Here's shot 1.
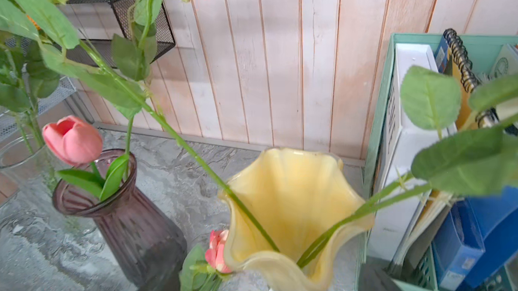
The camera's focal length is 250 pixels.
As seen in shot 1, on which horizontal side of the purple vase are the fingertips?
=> right
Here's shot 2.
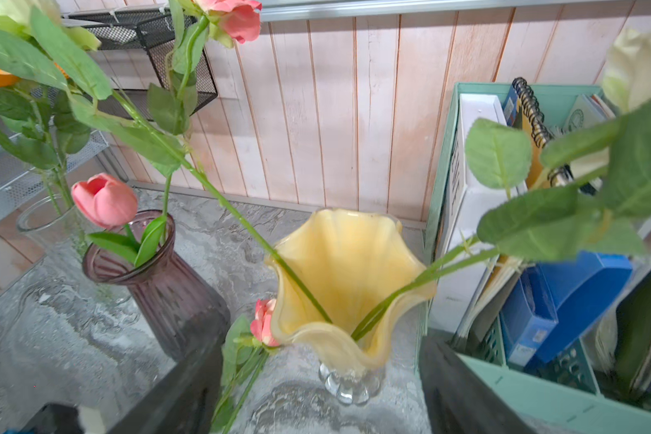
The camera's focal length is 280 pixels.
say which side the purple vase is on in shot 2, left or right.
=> left
